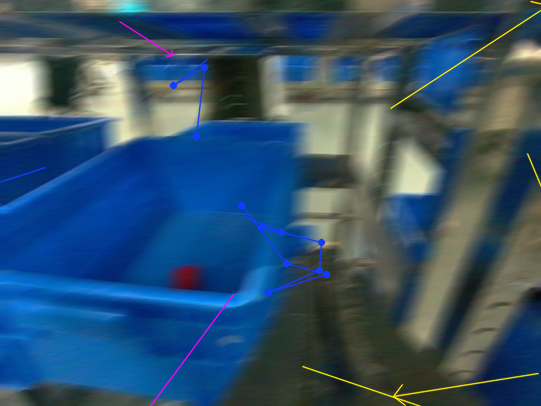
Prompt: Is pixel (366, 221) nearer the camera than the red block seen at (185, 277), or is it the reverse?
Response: the red block seen at (185, 277)

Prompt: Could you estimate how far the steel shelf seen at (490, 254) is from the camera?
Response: approximately 37.0cm

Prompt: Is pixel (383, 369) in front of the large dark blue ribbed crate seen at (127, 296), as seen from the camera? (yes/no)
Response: yes

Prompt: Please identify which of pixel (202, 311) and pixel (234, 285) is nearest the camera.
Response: pixel (202, 311)

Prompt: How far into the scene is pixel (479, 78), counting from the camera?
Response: approximately 25.2cm

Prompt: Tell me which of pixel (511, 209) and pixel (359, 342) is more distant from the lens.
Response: pixel (511, 209)

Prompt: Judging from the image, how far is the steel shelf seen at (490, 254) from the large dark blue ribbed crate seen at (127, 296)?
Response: approximately 36.7cm

